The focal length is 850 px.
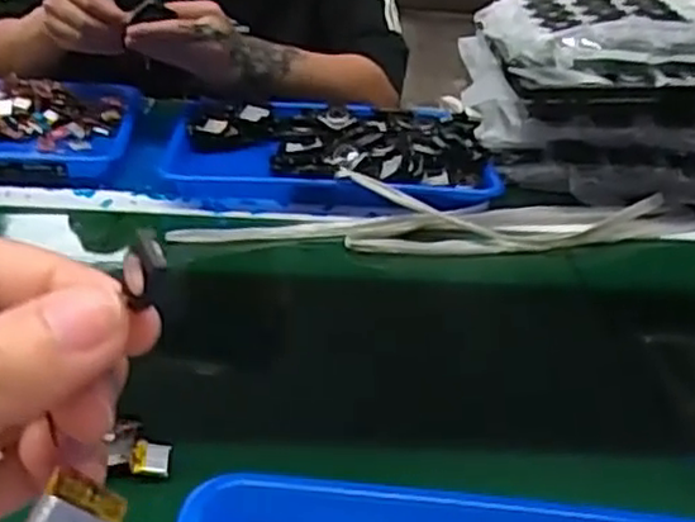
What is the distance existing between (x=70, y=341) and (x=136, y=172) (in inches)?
29.13

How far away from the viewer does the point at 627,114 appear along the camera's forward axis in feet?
2.684

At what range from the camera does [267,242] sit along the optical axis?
74.0cm

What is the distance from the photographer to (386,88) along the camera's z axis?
1.080 metres

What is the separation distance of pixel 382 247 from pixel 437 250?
5.4cm

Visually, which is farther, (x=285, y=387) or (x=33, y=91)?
(x=285, y=387)

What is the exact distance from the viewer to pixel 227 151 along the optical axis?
35.72 inches

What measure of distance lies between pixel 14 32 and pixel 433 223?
2.002ft

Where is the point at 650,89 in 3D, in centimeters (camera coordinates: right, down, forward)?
(28.1, -15.9, 78.7)

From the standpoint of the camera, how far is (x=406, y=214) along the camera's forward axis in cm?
76.7

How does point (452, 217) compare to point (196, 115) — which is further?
point (196, 115)

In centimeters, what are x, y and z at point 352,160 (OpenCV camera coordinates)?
(0.5, -9.6, 80.7)

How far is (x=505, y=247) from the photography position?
0.759 metres

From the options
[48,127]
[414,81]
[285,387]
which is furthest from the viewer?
[414,81]

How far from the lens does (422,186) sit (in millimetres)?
782

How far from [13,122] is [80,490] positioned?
32.92 inches

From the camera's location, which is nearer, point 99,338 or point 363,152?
point 99,338

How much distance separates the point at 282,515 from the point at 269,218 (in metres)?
0.379

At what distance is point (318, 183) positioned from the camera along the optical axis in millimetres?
791

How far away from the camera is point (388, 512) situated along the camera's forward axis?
0.427m

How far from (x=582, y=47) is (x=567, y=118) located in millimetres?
67

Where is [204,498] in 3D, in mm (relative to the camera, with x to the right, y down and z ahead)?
(-67, 112, 399)

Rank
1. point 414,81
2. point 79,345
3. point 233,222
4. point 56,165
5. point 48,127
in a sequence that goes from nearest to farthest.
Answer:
point 79,345 < point 233,222 < point 56,165 < point 48,127 < point 414,81
